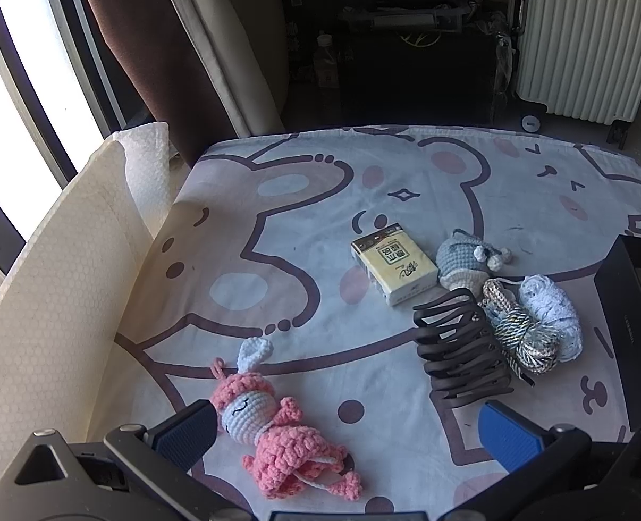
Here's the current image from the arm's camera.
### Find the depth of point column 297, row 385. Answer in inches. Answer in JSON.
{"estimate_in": 12.7}

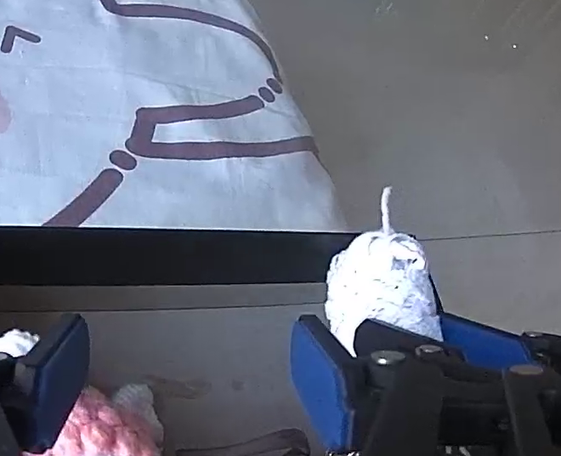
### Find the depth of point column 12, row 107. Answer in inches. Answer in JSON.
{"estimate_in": 12.0}

